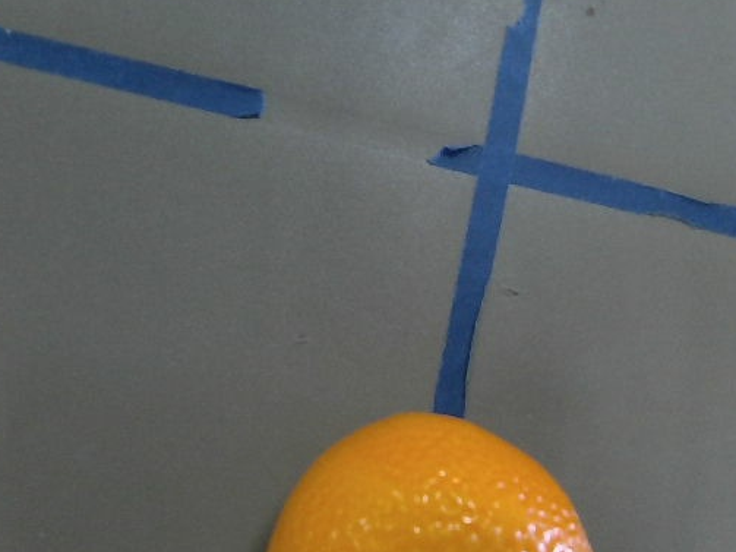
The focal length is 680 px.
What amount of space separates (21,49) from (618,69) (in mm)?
180

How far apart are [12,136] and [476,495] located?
15.8 cm

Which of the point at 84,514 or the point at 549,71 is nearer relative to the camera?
the point at 84,514

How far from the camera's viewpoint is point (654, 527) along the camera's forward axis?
195 millimetres

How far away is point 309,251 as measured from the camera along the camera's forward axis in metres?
0.196

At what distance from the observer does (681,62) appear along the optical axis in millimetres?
217

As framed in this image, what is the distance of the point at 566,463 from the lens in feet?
0.638

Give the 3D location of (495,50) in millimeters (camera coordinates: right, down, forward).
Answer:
(40, -70, 211)

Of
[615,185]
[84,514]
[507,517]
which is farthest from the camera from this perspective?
[615,185]

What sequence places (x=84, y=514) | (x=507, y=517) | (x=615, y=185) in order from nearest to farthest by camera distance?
(x=507, y=517), (x=84, y=514), (x=615, y=185)

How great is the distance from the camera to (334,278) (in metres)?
0.195

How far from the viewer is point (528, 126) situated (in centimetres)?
20.8

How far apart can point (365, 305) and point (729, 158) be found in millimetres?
126

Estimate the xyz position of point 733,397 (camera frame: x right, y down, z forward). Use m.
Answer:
(0.111, 0.037, 0.203)

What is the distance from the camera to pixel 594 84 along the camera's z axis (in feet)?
0.699

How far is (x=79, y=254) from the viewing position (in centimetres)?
18.9

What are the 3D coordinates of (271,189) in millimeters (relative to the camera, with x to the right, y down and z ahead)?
(-28, -25, 197)

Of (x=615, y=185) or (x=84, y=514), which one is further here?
(x=615, y=185)

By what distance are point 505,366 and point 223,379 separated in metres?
0.081

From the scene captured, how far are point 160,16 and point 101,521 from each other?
14.4 centimetres

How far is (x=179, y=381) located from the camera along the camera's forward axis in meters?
0.187

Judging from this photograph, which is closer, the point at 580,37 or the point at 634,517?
the point at 634,517

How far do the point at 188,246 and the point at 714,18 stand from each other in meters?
0.184
